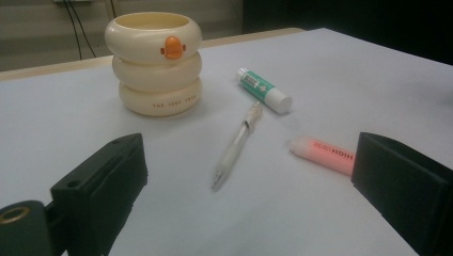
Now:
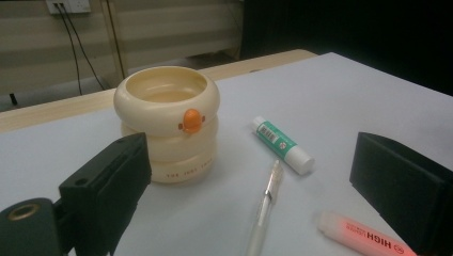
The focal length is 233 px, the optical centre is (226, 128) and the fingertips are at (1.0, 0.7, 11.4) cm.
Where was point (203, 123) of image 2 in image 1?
[184, 52]
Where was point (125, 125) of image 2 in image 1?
[116, 56]
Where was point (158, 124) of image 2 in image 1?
[143, 49]
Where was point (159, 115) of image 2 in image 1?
[144, 42]
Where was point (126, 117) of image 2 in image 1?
[116, 48]
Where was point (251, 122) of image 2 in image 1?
[236, 73]
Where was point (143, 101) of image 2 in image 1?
[130, 29]
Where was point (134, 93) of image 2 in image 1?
[122, 24]
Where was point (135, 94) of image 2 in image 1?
[122, 24]
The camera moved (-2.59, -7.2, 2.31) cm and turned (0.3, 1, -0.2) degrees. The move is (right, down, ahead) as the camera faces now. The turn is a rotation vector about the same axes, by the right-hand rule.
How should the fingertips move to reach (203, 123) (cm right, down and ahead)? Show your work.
Same point in image 1: (184, 52)
Lens distortion: small
Corrected for the turn = (184, 52) rotated by (-0.3, -1, 0.2) degrees = (180, 53)
Disparity in y = 53 - 123 = -70 px
Pixels from centre = 53 - 128 = -75 px
Depth = (focal length · move down - pixels from centre · move ahead) / disparity = (233 · (-7.2) - (-75) · 2.31) / (-70) = (-1677.6 - (-173.25)) / (-70) = -1504.35 / (-70) = 21.5 cm
Right of the camera = (x - centre x) · depth / focal length = (203 - 226) · 21.5 / 233 = -2.1 cm
Down from the camera = (y - centre y) · depth / focal length = (123 - 128) · 21.5 / 233 = -0.5 cm
From the fingertips = (right, down, depth) - fingertips = (-2.1, -0.5, 21.5) - (1.0, 0.7, 11.4) = (-3.1, -1.2, 10.1) cm
Between the fingers? no
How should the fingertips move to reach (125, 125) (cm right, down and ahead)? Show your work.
Same point in image 1: (116, 56)
Lens distortion: small
Corrected for the turn = (116, 56) rotated by (-0.3, -1, 0.2) degrees = (111, 56)
Disparity in y = 56 - 125 = -69 px
Pixels from centre = 56 - 128 = -72 px
Depth = (focal length · move down - pixels from centre · move ahead) / disparity = (233 · (-7.2) - (-72) · 2.31) / (-69) = (-1677.6 - (-166.32)) / (-69) = -1511.28 / (-69) = 21.9 cm
Right of the camera = (x - centre x) · depth / focal length = (125 - 226) · 21.9 / 233 = -9.5 cm
Down from the camera = (y - centre y) · depth / focal length = (125 - 128) · 21.9 / 233 = -0.3 cm
From the fingertips = (right, down, depth) - fingertips = (-9.5, -0.3, 21.9) - (1.0, 0.7, 11.4) = (-10.5, -1.0, 10.5) cm
Between the fingers? no
